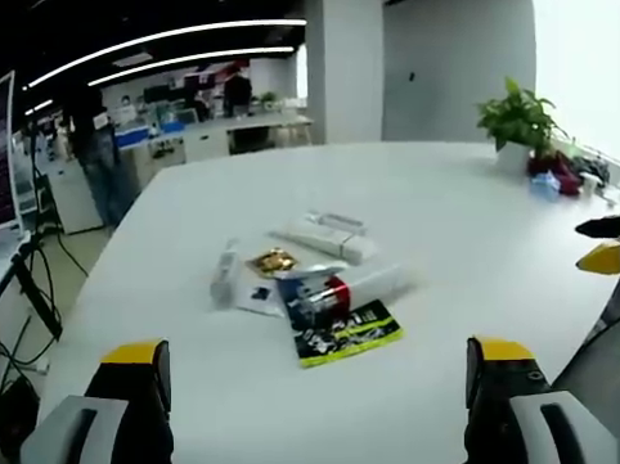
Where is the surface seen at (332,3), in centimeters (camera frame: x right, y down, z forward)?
(22.7, -231.2, 202.6)

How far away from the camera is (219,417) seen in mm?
194

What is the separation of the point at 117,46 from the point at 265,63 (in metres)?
3.152

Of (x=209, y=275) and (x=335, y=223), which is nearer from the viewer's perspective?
(x=209, y=275)

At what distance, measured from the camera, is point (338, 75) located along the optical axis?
246.5 cm

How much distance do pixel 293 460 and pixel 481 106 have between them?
4.050 feet

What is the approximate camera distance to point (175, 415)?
0.618 ft

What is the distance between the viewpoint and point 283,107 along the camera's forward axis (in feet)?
15.631

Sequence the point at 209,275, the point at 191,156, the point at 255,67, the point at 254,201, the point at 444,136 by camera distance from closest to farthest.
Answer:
the point at 209,275 < the point at 254,201 < the point at 191,156 < the point at 444,136 < the point at 255,67

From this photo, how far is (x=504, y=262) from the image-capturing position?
1.222 feet

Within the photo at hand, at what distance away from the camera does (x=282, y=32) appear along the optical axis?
15.312ft

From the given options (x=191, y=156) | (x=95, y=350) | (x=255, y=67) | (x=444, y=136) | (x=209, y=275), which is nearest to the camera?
(x=95, y=350)

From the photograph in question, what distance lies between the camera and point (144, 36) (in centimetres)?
304.7

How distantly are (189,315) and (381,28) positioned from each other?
3.186 meters

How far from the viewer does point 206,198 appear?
2.164ft

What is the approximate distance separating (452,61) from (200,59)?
486.8 cm

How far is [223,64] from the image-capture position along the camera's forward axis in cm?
467.6

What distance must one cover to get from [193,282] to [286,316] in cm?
15.6

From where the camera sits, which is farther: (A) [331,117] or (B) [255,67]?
(B) [255,67]

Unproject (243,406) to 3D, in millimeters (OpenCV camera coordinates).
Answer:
(-60, 160, 207)

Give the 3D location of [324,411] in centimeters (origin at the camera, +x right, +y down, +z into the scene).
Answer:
(1.3, 16.0, 20.3)

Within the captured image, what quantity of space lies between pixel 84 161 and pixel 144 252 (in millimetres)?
2312

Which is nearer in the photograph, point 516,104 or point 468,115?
point 516,104
